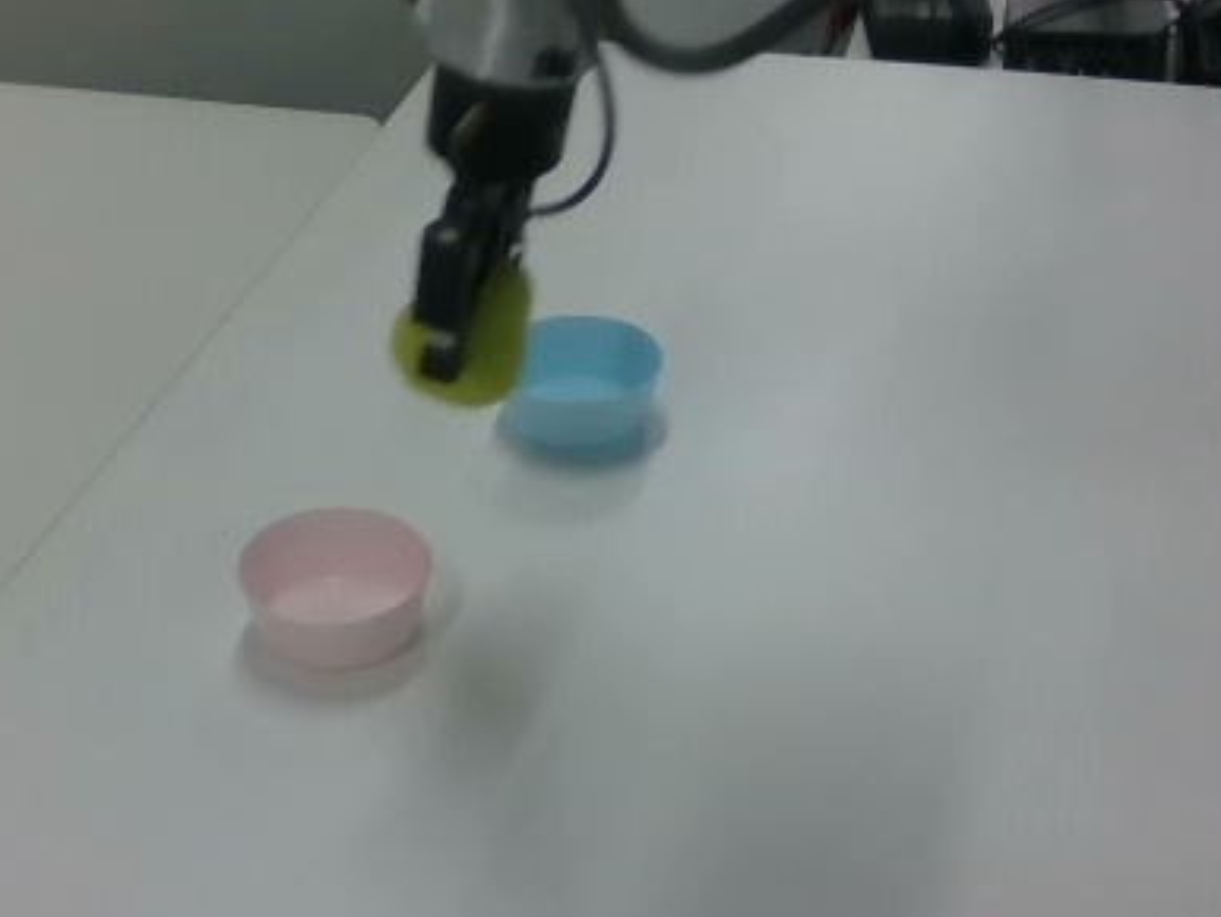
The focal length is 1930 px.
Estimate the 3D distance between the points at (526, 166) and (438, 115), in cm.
5.2
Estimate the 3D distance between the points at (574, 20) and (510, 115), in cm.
5.7
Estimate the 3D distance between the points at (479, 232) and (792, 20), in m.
0.226
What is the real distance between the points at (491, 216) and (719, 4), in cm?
22.3
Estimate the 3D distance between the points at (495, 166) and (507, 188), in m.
0.048
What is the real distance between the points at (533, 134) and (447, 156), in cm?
4.6
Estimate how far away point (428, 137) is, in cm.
99.6
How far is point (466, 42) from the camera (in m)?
0.941
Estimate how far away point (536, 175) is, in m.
0.987
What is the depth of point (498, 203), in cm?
101.3
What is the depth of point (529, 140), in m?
0.972
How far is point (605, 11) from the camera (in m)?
0.841
